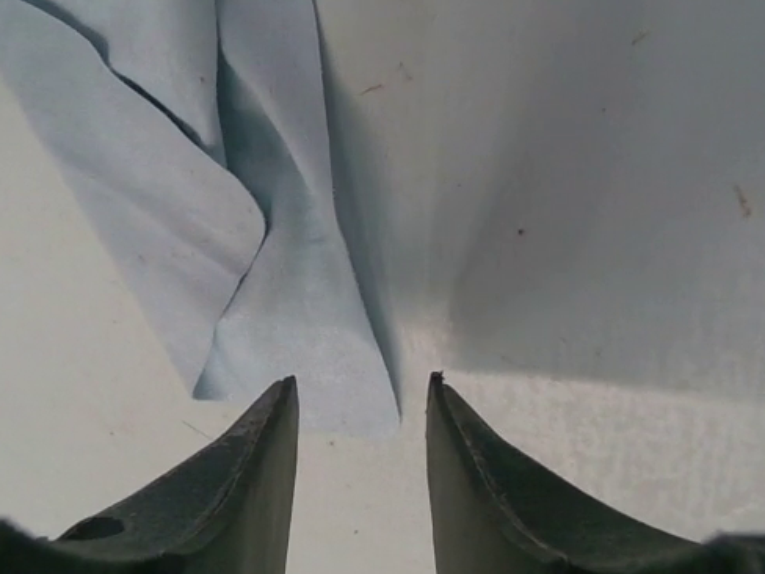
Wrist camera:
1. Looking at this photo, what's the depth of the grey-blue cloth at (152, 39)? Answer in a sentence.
The camera is separated from the grey-blue cloth by 0.145 metres.
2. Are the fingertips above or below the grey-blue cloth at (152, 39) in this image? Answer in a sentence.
The fingertips appear below the grey-blue cloth at (152, 39) in the image.
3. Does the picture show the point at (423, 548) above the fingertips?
No.
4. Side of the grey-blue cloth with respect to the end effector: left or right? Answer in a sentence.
Relative to the gripper, the grey-blue cloth is on the left.
